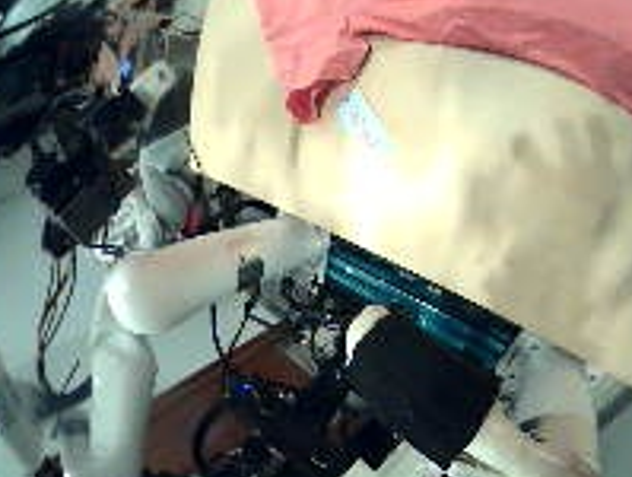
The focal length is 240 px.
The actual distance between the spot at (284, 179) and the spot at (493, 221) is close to 12.2 in.
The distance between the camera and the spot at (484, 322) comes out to 10.4 in.
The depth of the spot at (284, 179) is 15.6 in.
